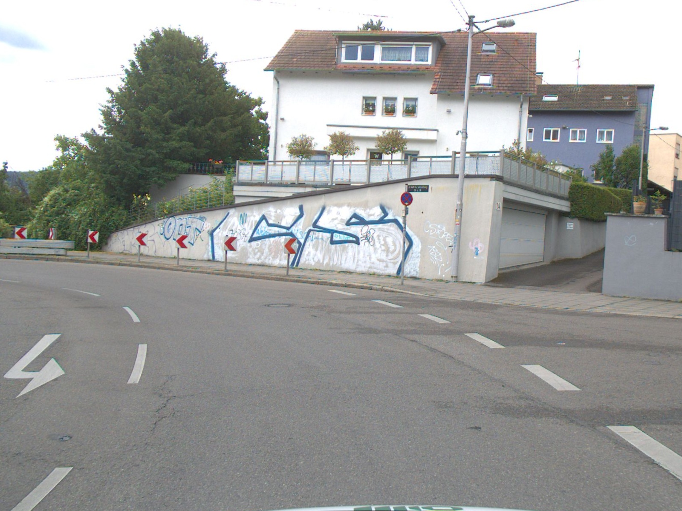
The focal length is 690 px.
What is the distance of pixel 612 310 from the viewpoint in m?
15.9

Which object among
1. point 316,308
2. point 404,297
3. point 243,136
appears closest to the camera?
point 316,308

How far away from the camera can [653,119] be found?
2151 inches

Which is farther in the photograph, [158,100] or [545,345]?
[158,100]

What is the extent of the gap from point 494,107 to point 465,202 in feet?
34.3

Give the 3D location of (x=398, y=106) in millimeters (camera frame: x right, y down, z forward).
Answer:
(2868, -7107, 34291)

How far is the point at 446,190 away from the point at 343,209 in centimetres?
468

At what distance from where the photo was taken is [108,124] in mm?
36896

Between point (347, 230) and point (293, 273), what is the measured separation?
9.01ft

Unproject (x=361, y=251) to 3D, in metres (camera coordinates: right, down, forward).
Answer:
(0.77, -0.12, 25.67)

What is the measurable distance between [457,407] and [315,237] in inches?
824

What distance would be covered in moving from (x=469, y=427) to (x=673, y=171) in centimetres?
8167

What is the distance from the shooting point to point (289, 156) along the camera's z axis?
117 feet

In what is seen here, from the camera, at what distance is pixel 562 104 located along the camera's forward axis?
52.7 metres

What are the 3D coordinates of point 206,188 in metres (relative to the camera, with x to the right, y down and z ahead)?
(-7.18, -3.40, 37.22)

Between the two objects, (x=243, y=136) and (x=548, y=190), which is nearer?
(x=548, y=190)

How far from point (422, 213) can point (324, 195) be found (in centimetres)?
488

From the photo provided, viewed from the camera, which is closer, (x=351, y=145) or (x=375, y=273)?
(x=375, y=273)

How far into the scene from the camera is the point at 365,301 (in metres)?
17.1

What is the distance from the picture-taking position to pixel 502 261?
22587mm

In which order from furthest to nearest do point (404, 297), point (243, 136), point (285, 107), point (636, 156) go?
1. point (636, 156)
2. point (243, 136)
3. point (285, 107)
4. point (404, 297)

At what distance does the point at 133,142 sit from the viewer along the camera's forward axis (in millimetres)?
37822

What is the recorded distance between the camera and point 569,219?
30621mm
